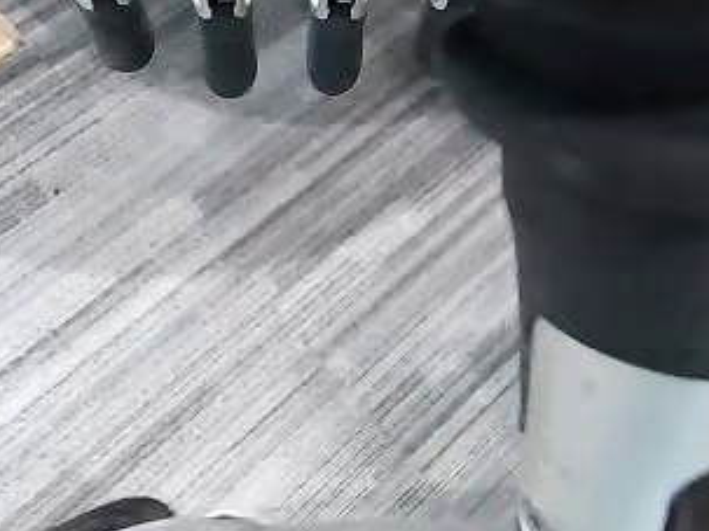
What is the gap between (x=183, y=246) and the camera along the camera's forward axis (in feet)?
2.031

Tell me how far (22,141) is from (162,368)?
250 mm

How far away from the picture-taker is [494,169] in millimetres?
693

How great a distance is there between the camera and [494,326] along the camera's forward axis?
63.9 cm

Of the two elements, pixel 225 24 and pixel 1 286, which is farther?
pixel 1 286

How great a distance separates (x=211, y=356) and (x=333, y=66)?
1.412 ft

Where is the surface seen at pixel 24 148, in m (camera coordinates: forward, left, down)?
(0.626, 0.301, -0.107)

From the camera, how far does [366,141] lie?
26.85 inches

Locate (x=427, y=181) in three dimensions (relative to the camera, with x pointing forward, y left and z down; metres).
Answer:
(0.677, -0.067, -0.080)

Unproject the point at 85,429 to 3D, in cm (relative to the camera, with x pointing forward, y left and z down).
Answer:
(55.6, 21.6, 13.1)

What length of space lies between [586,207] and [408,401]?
0.556 meters

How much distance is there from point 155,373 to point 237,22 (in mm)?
446

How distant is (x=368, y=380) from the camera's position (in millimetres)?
606

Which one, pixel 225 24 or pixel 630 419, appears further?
pixel 225 24

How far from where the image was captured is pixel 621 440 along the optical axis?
7.5cm

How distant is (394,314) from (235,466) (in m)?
0.187

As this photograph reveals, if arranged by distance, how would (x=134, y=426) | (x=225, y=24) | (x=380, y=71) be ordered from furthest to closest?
(x=380, y=71), (x=134, y=426), (x=225, y=24)

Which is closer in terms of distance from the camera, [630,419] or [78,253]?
[630,419]

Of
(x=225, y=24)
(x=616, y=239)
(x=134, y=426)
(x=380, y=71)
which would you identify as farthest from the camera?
(x=380, y=71)

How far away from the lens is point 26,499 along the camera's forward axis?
1.747ft

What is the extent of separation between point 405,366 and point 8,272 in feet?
1.147

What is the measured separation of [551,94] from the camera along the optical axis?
0.059m

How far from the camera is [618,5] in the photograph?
0.169 feet
